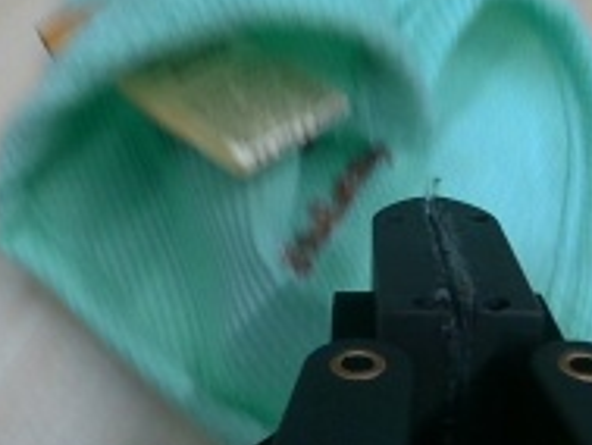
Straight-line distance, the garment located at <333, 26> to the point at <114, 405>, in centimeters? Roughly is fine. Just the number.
8
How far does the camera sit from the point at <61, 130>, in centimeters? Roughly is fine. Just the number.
13
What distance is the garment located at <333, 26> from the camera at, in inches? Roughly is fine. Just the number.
5
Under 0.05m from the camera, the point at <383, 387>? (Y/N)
N
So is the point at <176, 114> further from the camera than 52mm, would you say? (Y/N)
Y
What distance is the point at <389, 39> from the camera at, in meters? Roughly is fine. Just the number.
0.11
